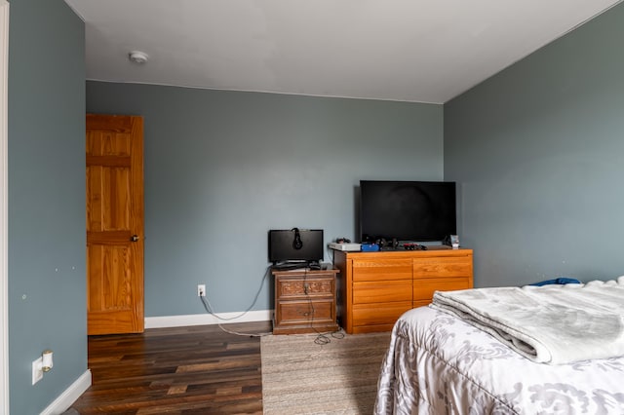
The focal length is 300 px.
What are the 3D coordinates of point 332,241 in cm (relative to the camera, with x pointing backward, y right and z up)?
(-337, 23, -38)

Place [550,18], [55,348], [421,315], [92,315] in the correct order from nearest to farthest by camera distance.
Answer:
1. [421,315]
2. [55,348]
3. [550,18]
4. [92,315]

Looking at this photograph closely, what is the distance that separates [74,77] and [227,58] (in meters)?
1.11

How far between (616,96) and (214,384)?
123 inches

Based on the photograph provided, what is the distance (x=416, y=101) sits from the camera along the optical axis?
142 inches

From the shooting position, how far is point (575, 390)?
674mm

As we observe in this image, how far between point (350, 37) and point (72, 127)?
1.97m

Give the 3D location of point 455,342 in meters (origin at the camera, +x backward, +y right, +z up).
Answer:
(-0.96, 0.46, -0.43)

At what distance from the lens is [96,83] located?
2977mm

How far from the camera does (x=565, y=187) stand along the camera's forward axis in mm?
2180

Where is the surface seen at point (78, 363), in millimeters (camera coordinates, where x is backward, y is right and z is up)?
(-1911, -1477, -990)

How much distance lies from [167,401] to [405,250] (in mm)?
2276

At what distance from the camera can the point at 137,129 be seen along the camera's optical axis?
2850 mm

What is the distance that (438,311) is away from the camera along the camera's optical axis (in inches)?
47.8

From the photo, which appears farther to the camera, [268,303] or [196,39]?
[268,303]

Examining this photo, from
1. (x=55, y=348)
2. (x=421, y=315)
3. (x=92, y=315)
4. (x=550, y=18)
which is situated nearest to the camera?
(x=421, y=315)

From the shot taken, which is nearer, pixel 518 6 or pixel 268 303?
pixel 518 6

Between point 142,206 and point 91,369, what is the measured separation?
1.37 m

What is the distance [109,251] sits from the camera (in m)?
2.81

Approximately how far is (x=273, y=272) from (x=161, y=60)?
210cm

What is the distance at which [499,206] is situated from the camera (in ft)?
9.12

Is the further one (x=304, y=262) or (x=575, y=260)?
(x=304, y=262)

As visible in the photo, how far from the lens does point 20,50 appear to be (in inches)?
57.7
